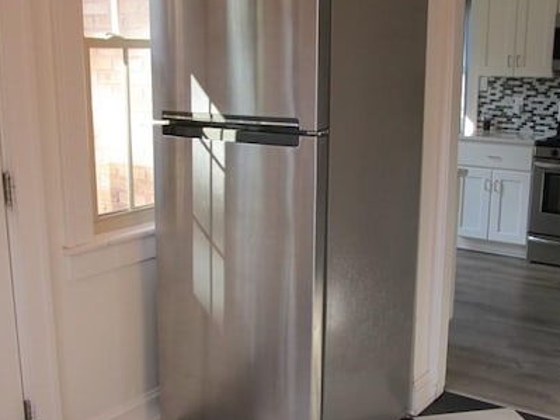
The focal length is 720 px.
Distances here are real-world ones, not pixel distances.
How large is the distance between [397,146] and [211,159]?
0.65 m

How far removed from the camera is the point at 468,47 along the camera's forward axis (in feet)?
18.8

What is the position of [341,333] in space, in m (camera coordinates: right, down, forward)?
(0.20, 0.40, 2.31)

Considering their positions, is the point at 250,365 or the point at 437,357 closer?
the point at 250,365

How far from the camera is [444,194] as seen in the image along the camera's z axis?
2.79 m

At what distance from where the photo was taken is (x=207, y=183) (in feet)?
7.61

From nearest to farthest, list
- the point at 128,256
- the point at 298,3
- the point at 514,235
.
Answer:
the point at 298,3 → the point at 128,256 → the point at 514,235

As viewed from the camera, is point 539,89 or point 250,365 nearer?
point 250,365

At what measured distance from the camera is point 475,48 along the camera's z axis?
553cm

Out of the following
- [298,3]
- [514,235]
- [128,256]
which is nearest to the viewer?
[298,3]

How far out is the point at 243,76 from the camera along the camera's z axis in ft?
7.17

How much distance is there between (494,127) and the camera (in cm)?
576

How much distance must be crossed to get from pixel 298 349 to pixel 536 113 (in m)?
4.01

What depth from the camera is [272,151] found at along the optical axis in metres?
2.15

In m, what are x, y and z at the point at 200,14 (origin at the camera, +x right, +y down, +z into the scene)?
(-0.25, -0.60, 2.26)

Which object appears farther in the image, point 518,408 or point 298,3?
point 518,408

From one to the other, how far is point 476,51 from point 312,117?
3.84m

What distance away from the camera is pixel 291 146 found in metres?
2.12

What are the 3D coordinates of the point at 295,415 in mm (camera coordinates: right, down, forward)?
(49, 650, 2274)

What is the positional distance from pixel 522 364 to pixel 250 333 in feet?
5.37

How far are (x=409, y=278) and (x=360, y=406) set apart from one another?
1.69 feet

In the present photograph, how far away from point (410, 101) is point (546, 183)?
279cm

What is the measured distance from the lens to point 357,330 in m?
2.39
